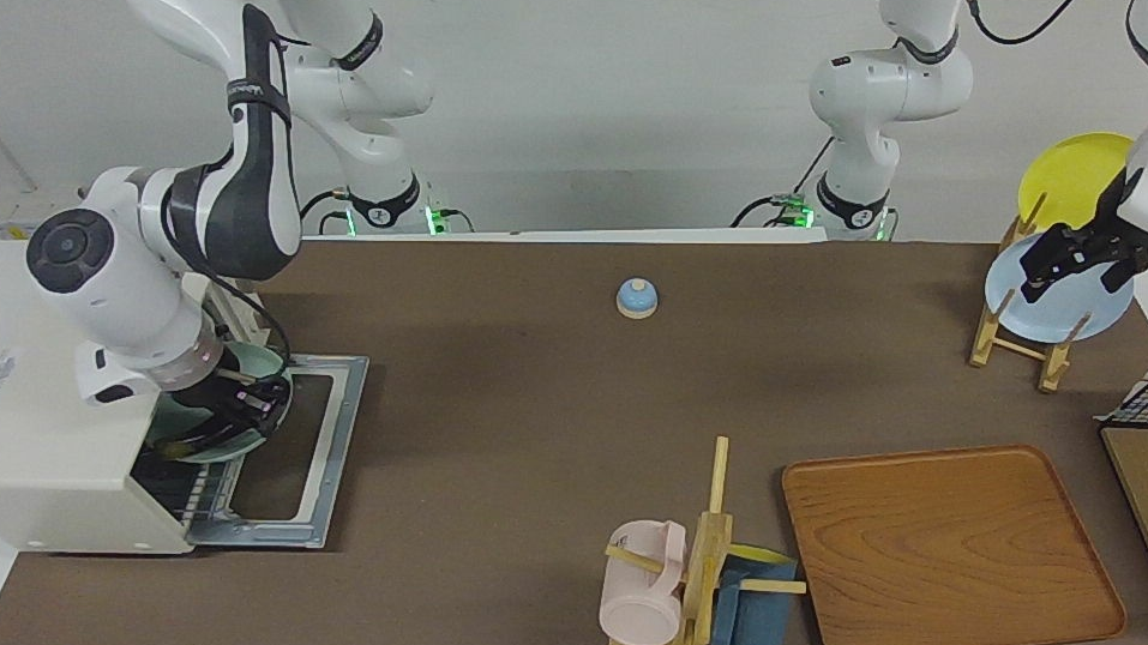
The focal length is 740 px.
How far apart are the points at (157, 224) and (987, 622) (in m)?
0.97
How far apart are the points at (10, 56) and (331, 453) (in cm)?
135.8
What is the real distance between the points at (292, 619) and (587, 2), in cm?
130.5
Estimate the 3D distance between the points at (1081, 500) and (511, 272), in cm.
88.4
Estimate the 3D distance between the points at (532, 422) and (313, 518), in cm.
30.6
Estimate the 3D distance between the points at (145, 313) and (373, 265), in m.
0.60
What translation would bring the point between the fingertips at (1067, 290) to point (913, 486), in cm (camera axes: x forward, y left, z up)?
20.3, 7.9, -23.3
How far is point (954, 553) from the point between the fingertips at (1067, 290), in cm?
34.8
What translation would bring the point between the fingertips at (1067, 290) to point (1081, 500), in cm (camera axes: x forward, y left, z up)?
20.1, -14.2, -25.2
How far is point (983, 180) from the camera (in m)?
1.95
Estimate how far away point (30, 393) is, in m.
0.80
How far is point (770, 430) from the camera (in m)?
1.03
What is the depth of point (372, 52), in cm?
104.0
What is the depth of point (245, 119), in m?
0.67
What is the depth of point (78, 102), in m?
1.67
